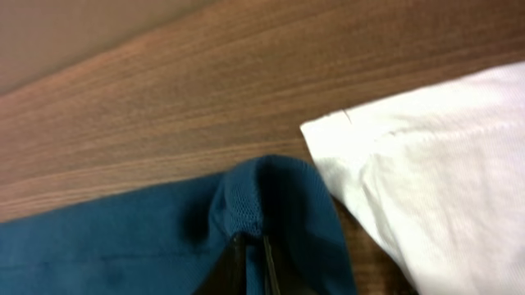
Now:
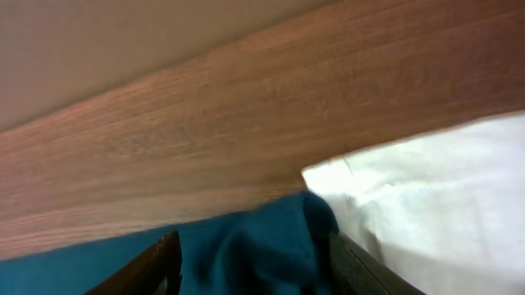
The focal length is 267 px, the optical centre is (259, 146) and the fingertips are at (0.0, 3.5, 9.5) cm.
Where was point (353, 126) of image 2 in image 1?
[355, 79]
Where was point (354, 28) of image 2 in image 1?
out of view
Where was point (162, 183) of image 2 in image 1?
[157, 143]
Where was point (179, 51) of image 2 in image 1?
[172, 7]
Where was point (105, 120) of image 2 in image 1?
[98, 83]
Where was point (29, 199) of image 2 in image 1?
[24, 164]
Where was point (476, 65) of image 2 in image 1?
[491, 7]
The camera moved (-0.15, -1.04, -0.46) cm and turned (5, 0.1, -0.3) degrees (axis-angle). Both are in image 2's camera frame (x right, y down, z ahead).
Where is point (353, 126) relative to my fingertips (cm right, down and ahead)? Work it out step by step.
In image 1: (355, 79)
Lens distortion: small
Without the rotation = (355, 79) rotated by (-5, -0.1, 0.3) degrees = (353, 104)
Disparity in y = 104 - 126 = -22 px
Pixels from centre = 104 - 146 = -42 px
Depth = (focal length * move down - pixels from centre * move ahead) / disparity = (267 * (-1.04) - (-42) * (-0.46)) / (-22) = (-277.68 - 19.32) / (-22) = -297 / (-22) = 13.5 cm
Right of the camera = (x - centre x) * depth / focal length = (353 - 259) * 13.5 / 267 = 4.8 cm
Down from the camera = (y - centre y) * depth / focal length = (126 - 146) * 13.5 / 267 = -1.0 cm
From the fingertips = (right, down, depth) - fingertips = (4.8, -1.0, 13.5) - (0.0, 3.5, 9.5) = (4.8, -4.5, 4.0) cm
Would closing now pinch that exact spot? no
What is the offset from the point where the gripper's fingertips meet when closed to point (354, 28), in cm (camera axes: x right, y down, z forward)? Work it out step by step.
In image 1: out of view, so can't triangulate
Depth: about 15.7 cm
Right of the camera = (x - centre x) * depth / focal length = (354 - 259) * 15.7 / 267 = 5.6 cm
Down from the camera = (y - centre y) * depth / focal length = (28 - 146) * 15.7 / 267 = -6.9 cm
From the fingertips = (right, down, depth) - fingertips = (5.6, -6.9, 15.7) - (0.0, 3.5, 9.5) = (5.6, -10.4, 6.2) cm
Would closing now pinch that exact spot? no
